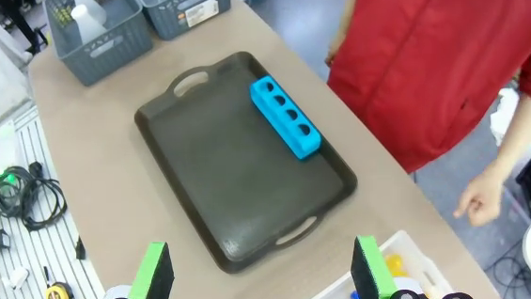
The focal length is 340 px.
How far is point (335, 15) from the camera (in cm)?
203.3
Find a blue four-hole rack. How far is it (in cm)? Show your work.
Pixel: (285, 118)
Edges: (256, 80), (314, 152)
Apparent size = √((314 - 256)² + (152 - 80)²) = 92 px
Real size ≈ 17.7 cm
Depth = focal length × real size / apparent size = 340 × 17.7 / 92 = 65.4 cm
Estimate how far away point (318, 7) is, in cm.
206.9
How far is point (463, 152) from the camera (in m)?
1.583
